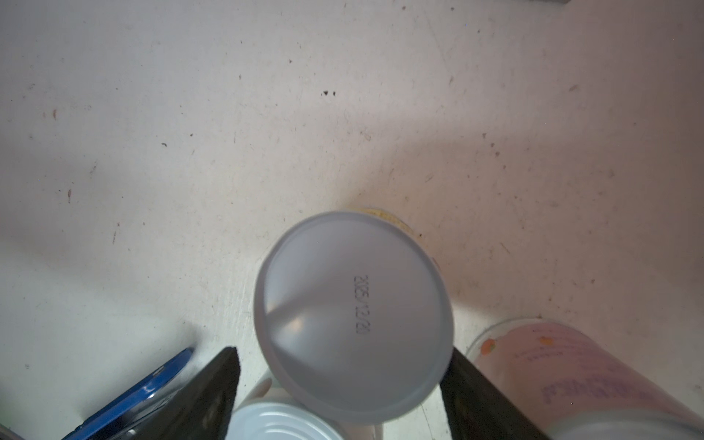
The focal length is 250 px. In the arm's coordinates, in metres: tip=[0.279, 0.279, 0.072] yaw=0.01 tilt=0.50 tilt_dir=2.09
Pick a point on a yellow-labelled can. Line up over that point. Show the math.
Yellow-labelled can: pixel (354, 316)
Going straight down, the gripper lands at: (335, 358)
Gap right in the picture ~ 0.007 m
Gap up in the picture ~ 0.016 m
Picture right, in the arm's axes = (cos(yaw), sin(yaw)) = (cos(0.01), sin(0.01)) = (1.000, 0.010)
Picture up, in the arm's axes = (-sin(yaw), cos(yaw)) = (-0.010, 1.000)
Move = gap right * picture right + gap up * picture up = 0.007 * (1.000, 0.010) + 0.016 * (-0.010, 1.000) = (0.007, 0.016) m
New position = tip + move = (0.279, 0.279) + (0.007, 0.016) = (0.286, 0.295) m
Distance to move = sqrt(0.007**2 + 0.016**2) = 0.017 m
Lined up before the move (within 0.02 m)? 0.017 < 0.02, so yes
